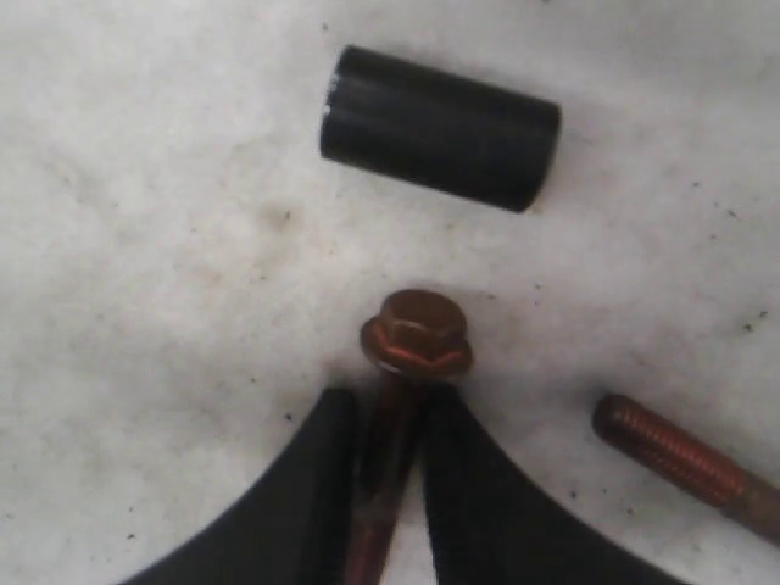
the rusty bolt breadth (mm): 19
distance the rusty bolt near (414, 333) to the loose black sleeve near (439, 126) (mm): 35
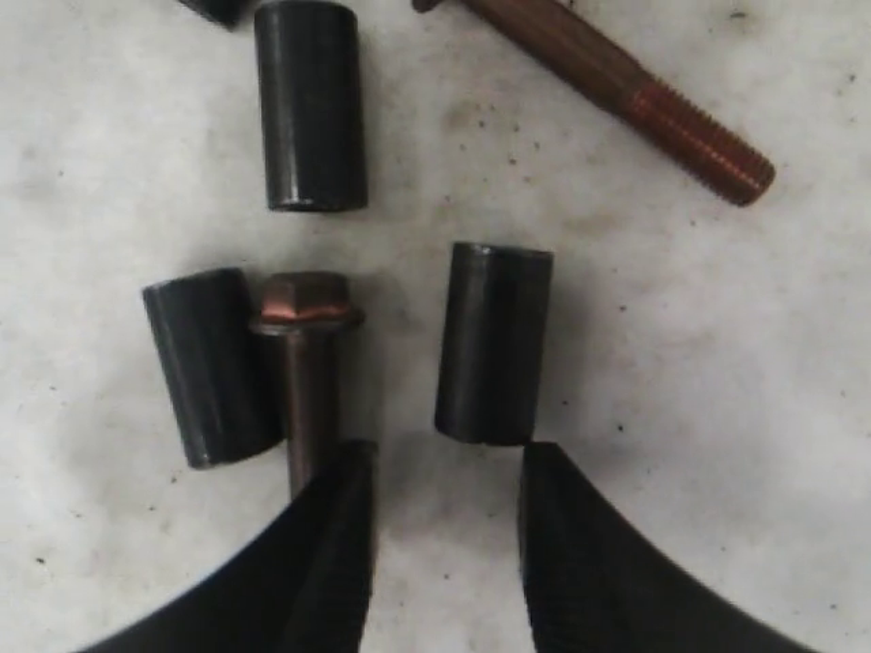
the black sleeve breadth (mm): 17
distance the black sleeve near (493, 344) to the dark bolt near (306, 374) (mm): 35
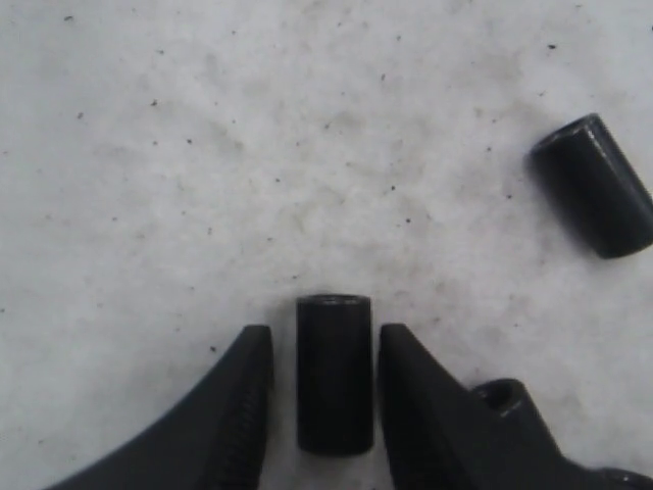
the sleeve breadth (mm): 17
